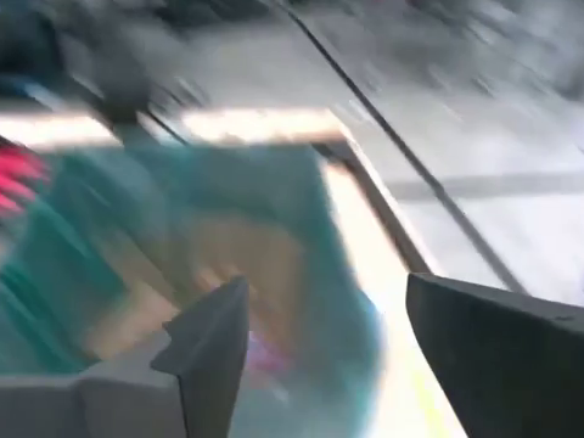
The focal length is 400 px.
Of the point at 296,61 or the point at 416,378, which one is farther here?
the point at 296,61

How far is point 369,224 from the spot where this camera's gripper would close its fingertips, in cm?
50.2

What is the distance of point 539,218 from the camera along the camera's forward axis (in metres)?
1.956

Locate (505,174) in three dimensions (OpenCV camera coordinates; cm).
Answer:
(121.3, -25.2, 223.9)

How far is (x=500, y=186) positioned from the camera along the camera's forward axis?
2139mm

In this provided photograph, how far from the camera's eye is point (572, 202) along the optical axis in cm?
209.5

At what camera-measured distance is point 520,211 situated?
6.539 ft

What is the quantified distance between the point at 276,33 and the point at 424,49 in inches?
51.45

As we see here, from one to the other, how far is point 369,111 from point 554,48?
179.3 cm

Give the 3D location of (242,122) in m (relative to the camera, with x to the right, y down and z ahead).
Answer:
(-0.098, -0.192, 0.786)

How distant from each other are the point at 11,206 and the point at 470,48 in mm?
3924

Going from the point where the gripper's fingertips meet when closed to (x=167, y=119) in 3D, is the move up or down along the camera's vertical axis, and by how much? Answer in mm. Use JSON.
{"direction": "up", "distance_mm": 196}

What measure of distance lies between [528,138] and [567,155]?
25.0 cm

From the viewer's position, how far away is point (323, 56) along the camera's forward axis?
10.519 ft

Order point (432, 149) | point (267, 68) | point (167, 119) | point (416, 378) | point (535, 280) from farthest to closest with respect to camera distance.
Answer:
point (267, 68)
point (432, 149)
point (535, 280)
point (167, 119)
point (416, 378)

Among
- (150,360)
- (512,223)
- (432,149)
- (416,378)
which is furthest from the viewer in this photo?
(432,149)

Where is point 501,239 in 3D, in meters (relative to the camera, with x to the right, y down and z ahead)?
(0.963, 0.092, 1.807)

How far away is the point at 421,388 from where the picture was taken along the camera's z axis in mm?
408

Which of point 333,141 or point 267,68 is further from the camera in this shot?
point 267,68

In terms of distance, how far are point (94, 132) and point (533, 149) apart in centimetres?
261.8

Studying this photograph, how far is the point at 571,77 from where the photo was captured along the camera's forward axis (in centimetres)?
321.7

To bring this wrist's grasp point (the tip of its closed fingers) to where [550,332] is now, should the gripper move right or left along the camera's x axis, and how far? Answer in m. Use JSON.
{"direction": "right", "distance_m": 0.030}

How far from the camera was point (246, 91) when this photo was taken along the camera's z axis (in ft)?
8.402

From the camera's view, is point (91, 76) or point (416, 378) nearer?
point (416, 378)

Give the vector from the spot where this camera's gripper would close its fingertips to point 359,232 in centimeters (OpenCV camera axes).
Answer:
(8.9, 0.1, 47.4)

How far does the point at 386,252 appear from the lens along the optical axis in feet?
1.829

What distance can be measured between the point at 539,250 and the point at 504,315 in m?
2.031
